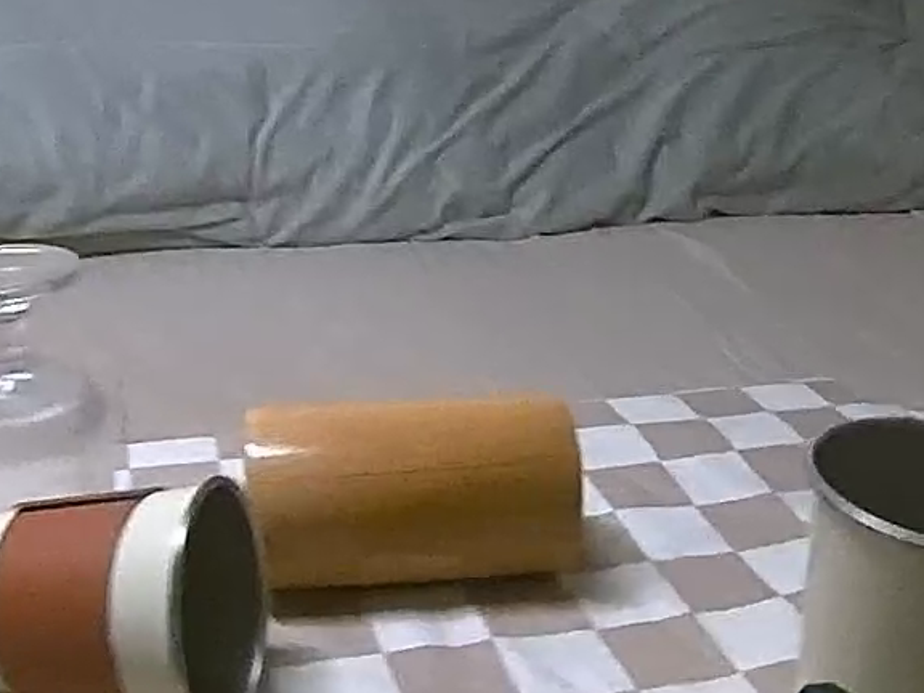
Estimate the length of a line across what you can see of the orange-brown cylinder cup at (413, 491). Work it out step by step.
Physical size ≈ 6.9 cm
Edges: (408, 399), (420, 586)
Apparent size = √((420 - 408)² + (586 - 399)²) = 187 px
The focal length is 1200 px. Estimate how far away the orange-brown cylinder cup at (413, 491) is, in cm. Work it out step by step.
Distance = focal length × physical size / apparent size = 1200 × 6.9 / 187 = 44.3 cm
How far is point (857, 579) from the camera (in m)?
0.311
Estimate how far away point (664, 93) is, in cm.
121.3
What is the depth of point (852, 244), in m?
1.139
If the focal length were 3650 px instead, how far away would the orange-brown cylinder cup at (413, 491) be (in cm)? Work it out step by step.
Distance = focal length × physical size / apparent size = 3650 × 6.9 / 187 = 134.7 cm
